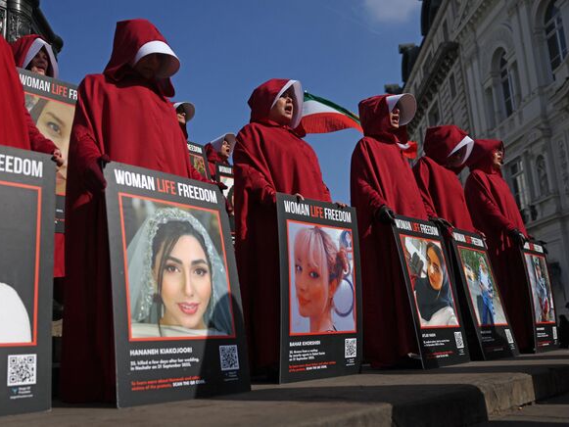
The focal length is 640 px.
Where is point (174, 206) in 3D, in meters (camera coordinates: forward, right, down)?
(3.21, -0.55, -0.04)

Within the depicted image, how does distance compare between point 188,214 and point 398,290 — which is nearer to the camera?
point 188,214

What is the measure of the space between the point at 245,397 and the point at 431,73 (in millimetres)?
36678

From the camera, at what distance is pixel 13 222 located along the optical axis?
8.65ft

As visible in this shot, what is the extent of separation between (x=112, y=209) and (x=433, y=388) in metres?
1.75

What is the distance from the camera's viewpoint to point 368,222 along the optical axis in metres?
5.38

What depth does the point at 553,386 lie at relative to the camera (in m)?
4.05

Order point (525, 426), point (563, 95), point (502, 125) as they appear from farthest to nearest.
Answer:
point (502, 125)
point (563, 95)
point (525, 426)

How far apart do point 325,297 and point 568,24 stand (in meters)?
23.2

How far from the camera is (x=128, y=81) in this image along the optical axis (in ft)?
12.9

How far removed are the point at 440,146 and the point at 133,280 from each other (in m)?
5.02

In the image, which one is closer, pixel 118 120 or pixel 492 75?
pixel 118 120

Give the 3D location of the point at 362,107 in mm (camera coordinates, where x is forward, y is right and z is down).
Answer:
(6187, 753, -1021)

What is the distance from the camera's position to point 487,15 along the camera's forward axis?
30.5 meters

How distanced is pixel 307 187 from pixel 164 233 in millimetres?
1913

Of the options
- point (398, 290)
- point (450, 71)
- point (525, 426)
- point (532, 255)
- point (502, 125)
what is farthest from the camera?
point (450, 71)

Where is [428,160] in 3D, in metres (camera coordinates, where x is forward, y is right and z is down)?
(6.76, 1.51, -0.56)

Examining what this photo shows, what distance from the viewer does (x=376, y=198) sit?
17.3ft

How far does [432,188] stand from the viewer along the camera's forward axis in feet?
22.0

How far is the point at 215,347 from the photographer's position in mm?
3139

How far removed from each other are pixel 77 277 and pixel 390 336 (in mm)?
2667

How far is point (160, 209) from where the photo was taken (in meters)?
3.13

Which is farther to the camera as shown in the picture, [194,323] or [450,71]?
[450,71]
